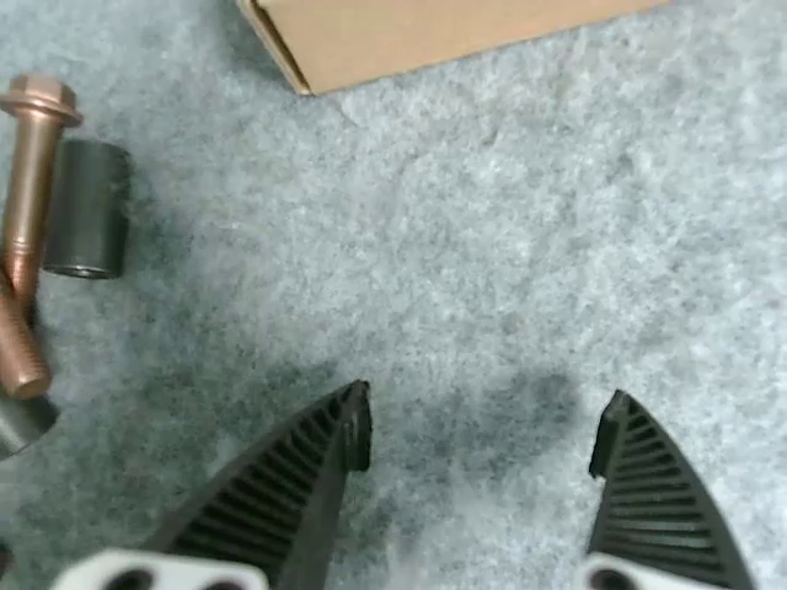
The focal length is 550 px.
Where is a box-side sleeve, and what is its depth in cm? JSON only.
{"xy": [87, 208], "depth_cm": 14.2}
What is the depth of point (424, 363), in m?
0.138
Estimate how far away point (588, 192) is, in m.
0.139
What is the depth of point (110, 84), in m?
0.160
